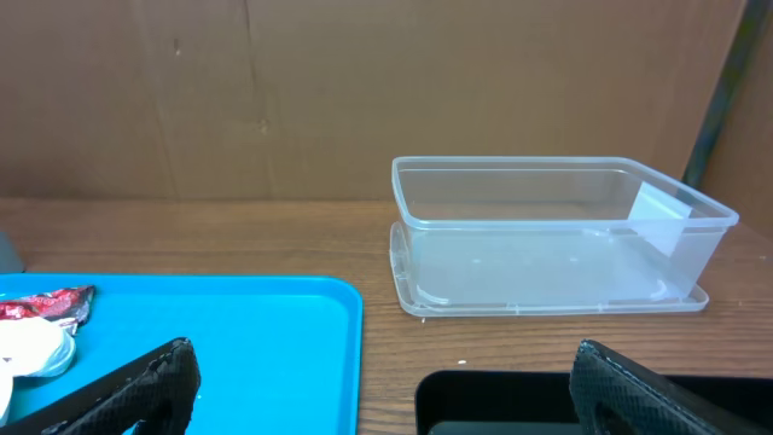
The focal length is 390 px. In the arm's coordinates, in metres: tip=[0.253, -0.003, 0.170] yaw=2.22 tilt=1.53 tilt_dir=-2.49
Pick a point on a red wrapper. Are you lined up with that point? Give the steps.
Red wrapper: at (63, 306)
Spot straight below the gripper: below the image
Error right in the image ≈ -0.296 m
Error up in the image ≈ 0.211 m
Image right, in the arm's axes = (cos(yaw), sin(yaw)) = (cos(2.22), sin(2.22)) = (-0.605, 0.797)
Image up, in the arm's axes = (-sin(yaw), cos(yaw)) = (-0.797, -0.605)
Move = error right × image right + error up × image up = -0.296 × (-0.605, 0.797) + 0.211 × (-0.797, -0.605) = (0.011, -0.364) m
Goal = tip + move = (0.253, -0.003) + (0.011, -0.364) = (0.264, -0.367) m
Length of the move = √(0.011² + (-0.364)²) = 0.364 m
Lined up (within 0.02 m)? 0.364 ≥ 0.02, so no
